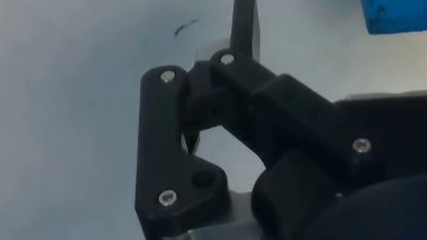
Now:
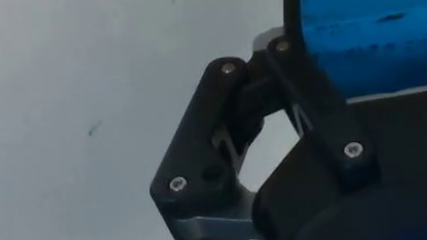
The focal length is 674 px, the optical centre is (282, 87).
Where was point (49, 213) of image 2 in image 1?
[90, 136]
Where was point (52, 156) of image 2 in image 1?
[117, 57]
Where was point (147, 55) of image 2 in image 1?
out of view
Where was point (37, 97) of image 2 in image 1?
out of view
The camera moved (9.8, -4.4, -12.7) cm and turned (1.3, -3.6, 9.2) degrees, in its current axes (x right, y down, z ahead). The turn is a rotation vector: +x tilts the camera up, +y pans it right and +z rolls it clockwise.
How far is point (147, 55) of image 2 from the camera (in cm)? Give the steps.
In image 1: out of view, so can't triangulate
Depth ~ 43.4 cm
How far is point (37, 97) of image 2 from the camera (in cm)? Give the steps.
In image 1: out of view, so can't triangulate
Depth ~ 45.0 cm
